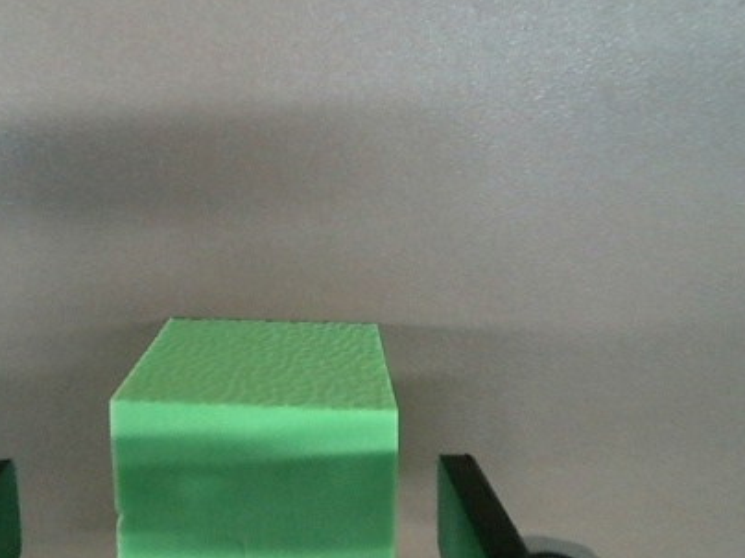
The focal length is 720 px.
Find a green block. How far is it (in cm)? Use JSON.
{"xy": [255, 426], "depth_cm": 14.9}
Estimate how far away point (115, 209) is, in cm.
20.6
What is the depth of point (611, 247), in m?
0.196
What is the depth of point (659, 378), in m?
0.201
